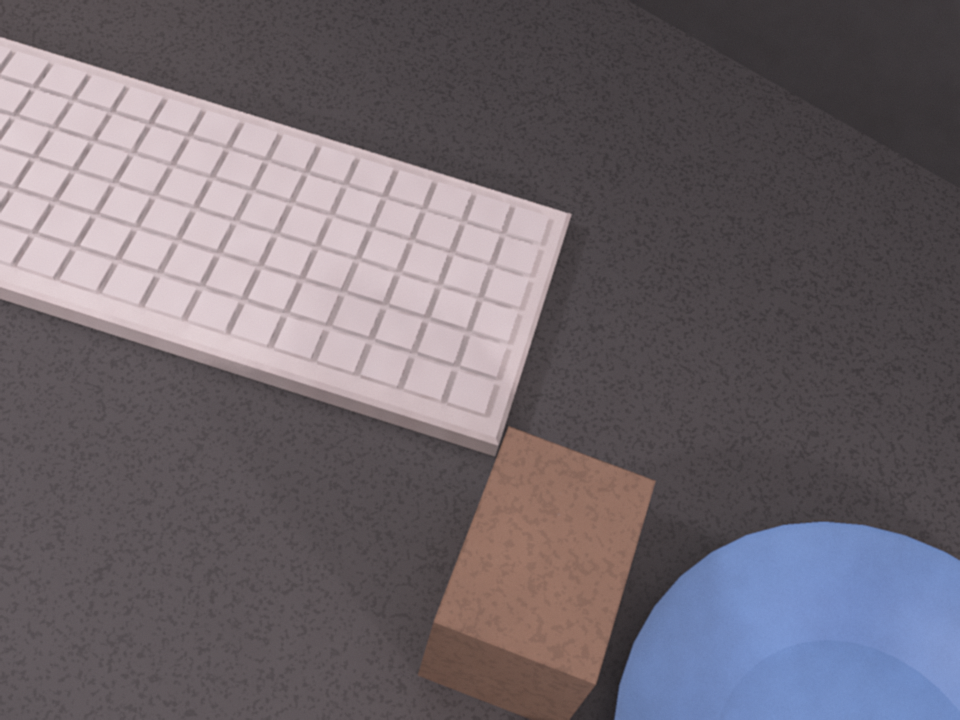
Given the keyboard at (267, 248) and the box at (538, 579), return the one closer to the camera.
The box is nearer.
From the camera's point of view, how much farther is the point at (151, 376) than the point at (102, 680) in inches?
2.6 in.
What's the as-the-crow-flies distance from the keyboard at (267, 248) to the box at (538, 579) in inches?
8.1 in
Which one is closer to the lens, the point at (611, 642) or the point at (740, 334), in this image?
the point at (611, 642)
